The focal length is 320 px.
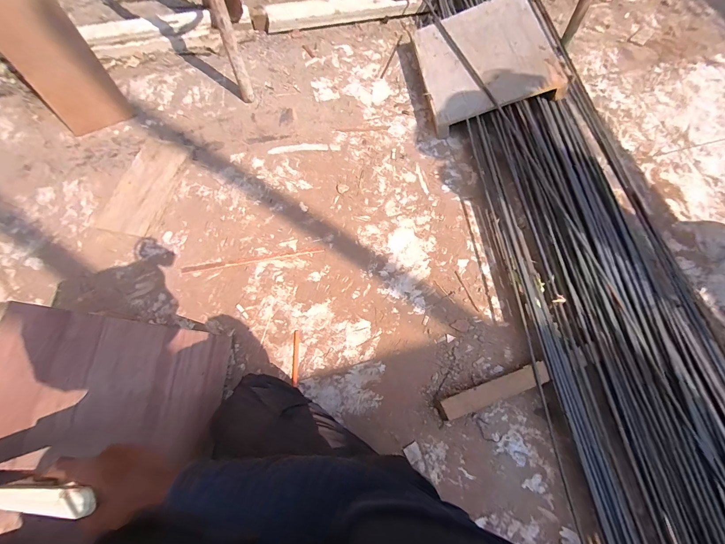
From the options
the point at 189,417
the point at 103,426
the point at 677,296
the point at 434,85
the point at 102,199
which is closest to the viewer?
the point at 103,426

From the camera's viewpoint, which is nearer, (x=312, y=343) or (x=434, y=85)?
(x=312, y=343)

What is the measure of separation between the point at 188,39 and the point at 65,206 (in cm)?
76.2

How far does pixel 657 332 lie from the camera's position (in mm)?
804

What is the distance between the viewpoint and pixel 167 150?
1.069 m

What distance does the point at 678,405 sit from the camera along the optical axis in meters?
0.737

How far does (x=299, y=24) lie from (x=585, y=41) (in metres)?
1.185

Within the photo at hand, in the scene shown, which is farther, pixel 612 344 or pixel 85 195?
pixel 85 195

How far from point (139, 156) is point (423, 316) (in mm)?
1037

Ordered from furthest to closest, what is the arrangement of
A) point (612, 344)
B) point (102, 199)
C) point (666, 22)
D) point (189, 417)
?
point (666, 22)
point (102, 199)
point (612, 344)
point (189, 417)

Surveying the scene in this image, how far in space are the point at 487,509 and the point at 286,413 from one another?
21.53 inches

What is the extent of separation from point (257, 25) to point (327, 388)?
139.4 centimetres

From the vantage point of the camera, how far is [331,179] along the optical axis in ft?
3.459

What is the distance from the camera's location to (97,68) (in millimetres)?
1063

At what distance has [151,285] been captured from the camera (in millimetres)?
908

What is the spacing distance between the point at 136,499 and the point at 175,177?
34.12 inches

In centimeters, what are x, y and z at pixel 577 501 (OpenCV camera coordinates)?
(47.6, 50.7, 71.1)

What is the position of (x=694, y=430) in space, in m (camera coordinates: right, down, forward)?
(0.742, 0.356, 0.719)

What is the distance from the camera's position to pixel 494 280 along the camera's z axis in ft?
3.095

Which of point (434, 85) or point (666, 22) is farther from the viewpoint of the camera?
point (666, 22)

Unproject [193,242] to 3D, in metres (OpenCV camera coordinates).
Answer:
(-0.505, -0.089, 0.961)

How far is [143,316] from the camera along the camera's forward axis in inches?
34.72

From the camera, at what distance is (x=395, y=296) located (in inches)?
36.30
